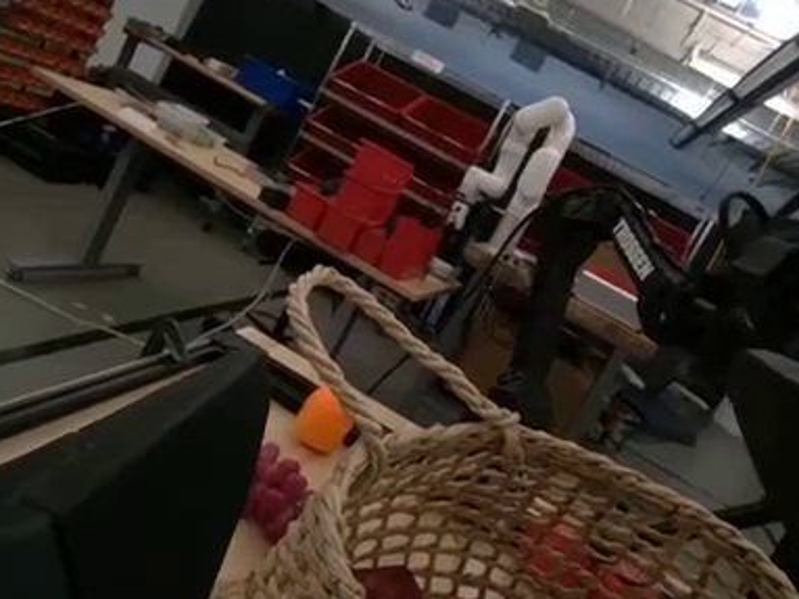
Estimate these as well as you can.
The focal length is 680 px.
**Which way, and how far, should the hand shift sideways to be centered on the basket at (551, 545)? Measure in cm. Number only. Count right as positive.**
5.6

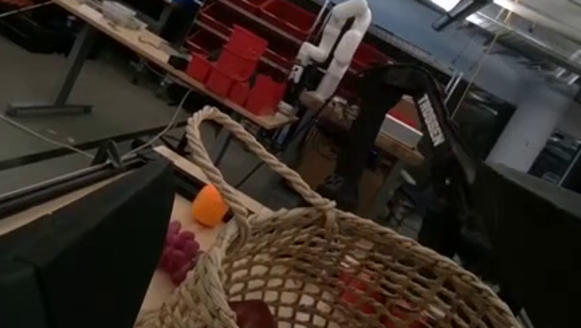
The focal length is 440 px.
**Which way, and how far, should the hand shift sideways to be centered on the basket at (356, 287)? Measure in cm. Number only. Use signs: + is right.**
5.6

